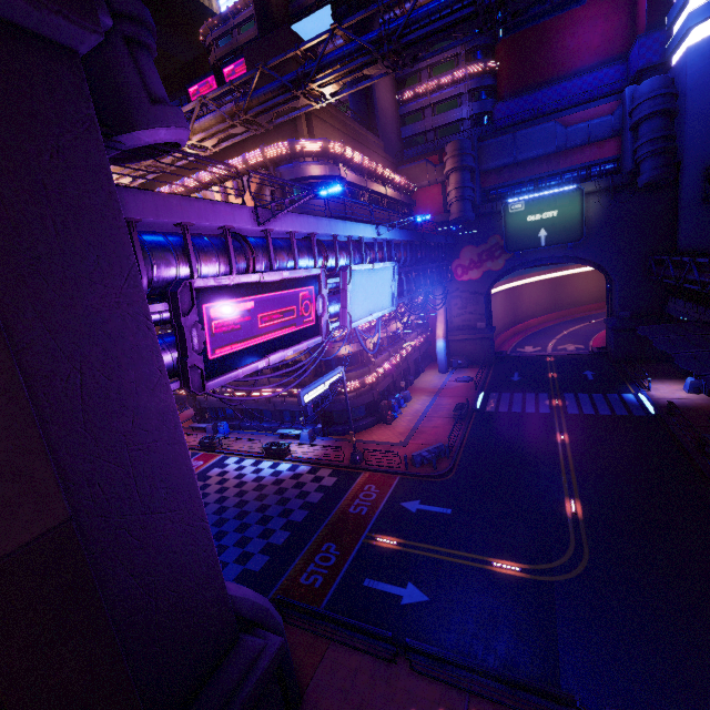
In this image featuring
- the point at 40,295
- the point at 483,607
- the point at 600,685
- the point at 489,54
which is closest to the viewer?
the point at 40,295

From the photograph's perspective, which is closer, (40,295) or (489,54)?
(40,295)

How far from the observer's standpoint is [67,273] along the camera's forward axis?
19.9 feet

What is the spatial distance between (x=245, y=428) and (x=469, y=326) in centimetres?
2902

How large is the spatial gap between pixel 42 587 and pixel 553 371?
42.8 meters

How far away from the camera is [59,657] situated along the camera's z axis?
15.7ft

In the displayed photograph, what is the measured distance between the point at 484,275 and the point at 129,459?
42159 mm

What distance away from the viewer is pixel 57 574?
15.7 ft

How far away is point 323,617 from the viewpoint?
14477mm

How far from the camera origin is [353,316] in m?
18.2

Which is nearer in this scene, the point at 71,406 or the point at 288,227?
the point at 71,406

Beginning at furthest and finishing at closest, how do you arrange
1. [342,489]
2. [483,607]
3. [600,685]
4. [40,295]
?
[342,489]
[483,607]
[600,685]
[40,295]

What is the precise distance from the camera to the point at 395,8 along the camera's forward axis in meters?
43.3

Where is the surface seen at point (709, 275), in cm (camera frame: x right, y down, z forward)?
(2312, -517, 2316)

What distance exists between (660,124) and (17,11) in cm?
4241

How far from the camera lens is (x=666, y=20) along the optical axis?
34.1 meters

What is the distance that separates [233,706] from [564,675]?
33.3 feet

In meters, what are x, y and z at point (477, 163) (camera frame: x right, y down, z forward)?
(13.77, -21.50, 39.88)

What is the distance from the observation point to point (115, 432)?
6.64 metres

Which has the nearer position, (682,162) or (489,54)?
(682,162)

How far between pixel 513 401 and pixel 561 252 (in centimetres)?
1810

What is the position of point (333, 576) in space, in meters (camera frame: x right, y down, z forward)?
(-1.00, 10.23, 16.41)

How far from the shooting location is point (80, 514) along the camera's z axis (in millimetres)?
6082
